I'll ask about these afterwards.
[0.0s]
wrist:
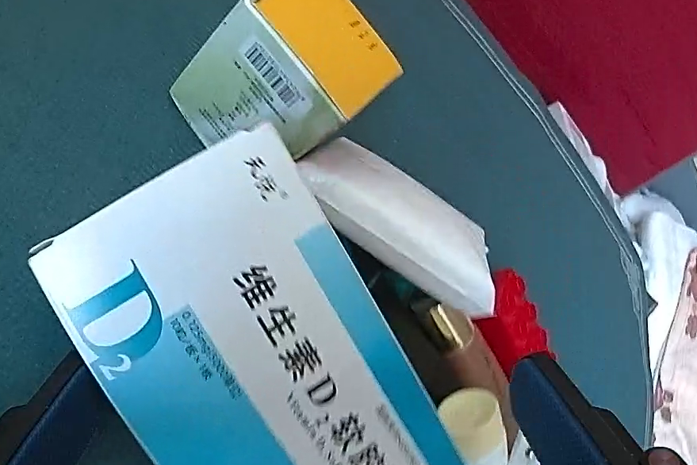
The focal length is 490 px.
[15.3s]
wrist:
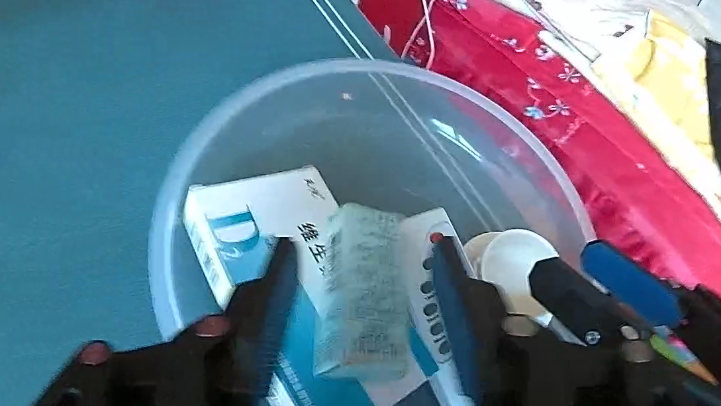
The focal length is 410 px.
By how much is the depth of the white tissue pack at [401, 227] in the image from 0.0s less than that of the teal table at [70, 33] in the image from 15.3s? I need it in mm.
105

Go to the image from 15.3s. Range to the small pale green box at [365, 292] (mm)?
139

